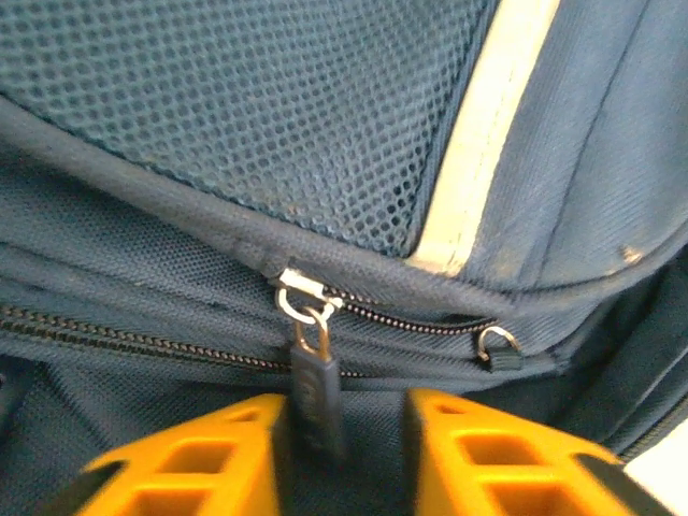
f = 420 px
> Which of the spot at pixel [397, 274] or the spot at pixel [381, 424] is the shorter distance from the camera?
the spot at pixel [397, 274]
> How far back from the lens is the spot at pixel [355, 254]?
2.9 inches
> Pick the nearer of the spot at pixel [95, 472] and the spot at pixel [228, 311].
the spot at pixel [95, 472]
> I want to know how far the spot at pixel [109, 234] is from the camera.
2.9 inches
> Is the spot at pixel [272, 327] more than 8 inches from where the picture was taken? Reply YES or NO.
NO
> what is distance between the spot at pixel [228, 311] and the spot at pixel [95, 472]
1.4 inches
